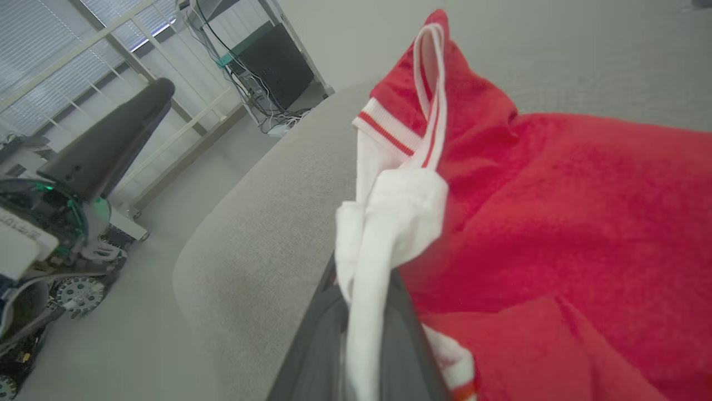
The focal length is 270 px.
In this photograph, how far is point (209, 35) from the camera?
147.7 cm

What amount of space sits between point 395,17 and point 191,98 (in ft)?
7.584

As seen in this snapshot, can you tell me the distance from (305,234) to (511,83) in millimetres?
238

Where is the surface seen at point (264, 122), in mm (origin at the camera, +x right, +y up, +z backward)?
(-660, 727, -2006)

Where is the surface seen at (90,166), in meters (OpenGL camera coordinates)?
(-0.132, 0.028, -0.133)

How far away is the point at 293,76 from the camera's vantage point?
6.272 ft

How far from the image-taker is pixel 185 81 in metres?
2.294

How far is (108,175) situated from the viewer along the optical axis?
0.457 feet

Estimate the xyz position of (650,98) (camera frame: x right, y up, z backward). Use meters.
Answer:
(0.185, 0.077, -0.161)

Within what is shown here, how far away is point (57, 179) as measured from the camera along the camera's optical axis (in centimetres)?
12.4

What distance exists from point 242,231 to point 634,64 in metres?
0.400

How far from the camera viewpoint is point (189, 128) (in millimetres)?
2401

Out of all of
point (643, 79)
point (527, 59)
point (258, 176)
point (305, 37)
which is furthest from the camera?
point (305, 37)

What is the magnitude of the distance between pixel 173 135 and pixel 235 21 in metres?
1.065

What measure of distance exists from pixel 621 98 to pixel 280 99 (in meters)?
1.943

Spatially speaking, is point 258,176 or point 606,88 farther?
point 258,176

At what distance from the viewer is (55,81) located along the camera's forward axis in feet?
6.213

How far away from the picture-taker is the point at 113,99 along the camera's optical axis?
2123 mm

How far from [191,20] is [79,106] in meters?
1.418

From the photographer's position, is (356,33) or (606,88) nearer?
(606,88)

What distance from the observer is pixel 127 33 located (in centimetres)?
203.9

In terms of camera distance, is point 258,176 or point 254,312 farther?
point 258,176

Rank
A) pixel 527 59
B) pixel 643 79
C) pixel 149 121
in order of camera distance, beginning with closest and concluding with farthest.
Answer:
pixel 149 121 → pixel 643 79 → pixel 527 59
